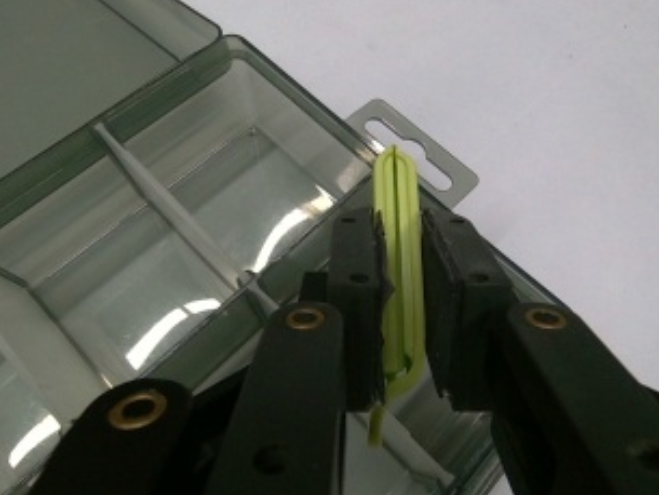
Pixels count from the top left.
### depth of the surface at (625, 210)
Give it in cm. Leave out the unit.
16.5

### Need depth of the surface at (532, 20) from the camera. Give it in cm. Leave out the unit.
20.1

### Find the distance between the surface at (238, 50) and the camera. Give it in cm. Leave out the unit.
14.6

